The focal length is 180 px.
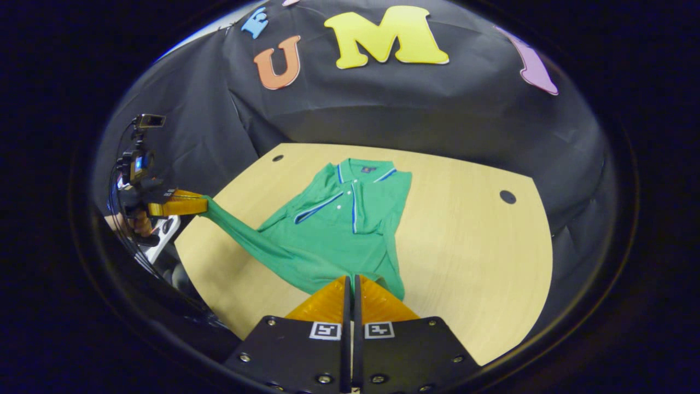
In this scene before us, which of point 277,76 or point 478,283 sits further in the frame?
point 277,76

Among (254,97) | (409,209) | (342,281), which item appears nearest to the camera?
(342,281)

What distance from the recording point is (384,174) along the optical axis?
483mm

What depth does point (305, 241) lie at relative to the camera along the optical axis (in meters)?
0.356

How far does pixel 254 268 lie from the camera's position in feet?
1.059

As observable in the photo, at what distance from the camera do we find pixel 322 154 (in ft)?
2.179

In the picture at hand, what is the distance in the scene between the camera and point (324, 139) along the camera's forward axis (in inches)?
27.58

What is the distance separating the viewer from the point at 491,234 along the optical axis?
27.7cm

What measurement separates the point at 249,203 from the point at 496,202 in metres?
0.726

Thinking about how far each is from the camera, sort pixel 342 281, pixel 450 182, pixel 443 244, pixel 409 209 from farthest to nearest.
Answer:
1. pixel 450 182
2. pixel 409 209
3. pixel 443 244
4. pixel 342 281

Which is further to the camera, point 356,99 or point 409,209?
point 356,99

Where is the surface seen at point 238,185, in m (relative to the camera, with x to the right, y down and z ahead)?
(-0.467, -0.077, 0.625)

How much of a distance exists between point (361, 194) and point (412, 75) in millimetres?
412

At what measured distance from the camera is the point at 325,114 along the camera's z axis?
0.586 metres

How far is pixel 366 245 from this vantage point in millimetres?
325

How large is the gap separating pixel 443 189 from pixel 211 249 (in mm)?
678

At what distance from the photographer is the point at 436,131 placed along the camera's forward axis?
1.505ft

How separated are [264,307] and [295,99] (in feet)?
2.551

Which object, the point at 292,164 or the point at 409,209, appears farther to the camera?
the point at 292,164

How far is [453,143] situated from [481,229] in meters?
0.326

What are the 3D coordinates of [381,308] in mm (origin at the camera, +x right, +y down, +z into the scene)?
(19, 73, 86)

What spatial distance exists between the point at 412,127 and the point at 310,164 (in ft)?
1.263

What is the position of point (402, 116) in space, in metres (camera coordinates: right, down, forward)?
(0.161, -0.299, 0.473)
